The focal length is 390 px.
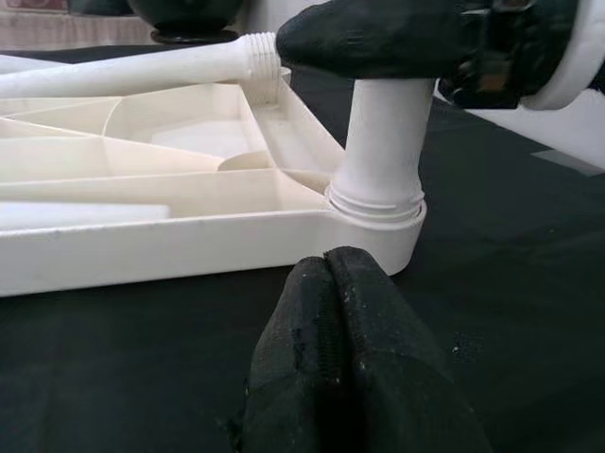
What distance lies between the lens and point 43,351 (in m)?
0.17

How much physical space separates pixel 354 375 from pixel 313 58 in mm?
116

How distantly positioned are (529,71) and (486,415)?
13.6 cm

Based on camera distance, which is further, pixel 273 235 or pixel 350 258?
pixel 273 235

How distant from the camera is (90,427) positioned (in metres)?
0.14

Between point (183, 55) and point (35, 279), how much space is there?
0.986 feet

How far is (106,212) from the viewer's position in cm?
19.4

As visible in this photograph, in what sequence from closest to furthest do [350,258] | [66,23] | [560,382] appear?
1. [350,258]
2. [560,382]
3. [66,23]

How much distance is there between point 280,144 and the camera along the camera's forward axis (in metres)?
0.37

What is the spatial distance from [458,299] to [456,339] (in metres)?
0.03

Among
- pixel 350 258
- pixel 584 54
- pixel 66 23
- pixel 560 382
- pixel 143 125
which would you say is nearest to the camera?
pixel 350 258

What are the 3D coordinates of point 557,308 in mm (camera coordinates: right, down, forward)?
(140, 46, 212)

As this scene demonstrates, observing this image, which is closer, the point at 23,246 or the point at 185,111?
the point at 23,246

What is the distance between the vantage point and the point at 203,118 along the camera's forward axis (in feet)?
1.28

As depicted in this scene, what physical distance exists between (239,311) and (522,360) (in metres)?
0.14

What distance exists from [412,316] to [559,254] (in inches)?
9.48

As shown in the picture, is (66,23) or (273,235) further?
(66,23)

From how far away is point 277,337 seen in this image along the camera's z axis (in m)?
0.07

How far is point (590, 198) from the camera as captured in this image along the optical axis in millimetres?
332

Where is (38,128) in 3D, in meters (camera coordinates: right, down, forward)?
(-0.197, -0.072, 0.280)

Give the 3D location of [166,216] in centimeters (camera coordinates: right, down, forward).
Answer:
(-7.6, -0.5, 20.8)

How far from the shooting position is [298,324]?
6.7cm

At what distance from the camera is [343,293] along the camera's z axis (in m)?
0.07
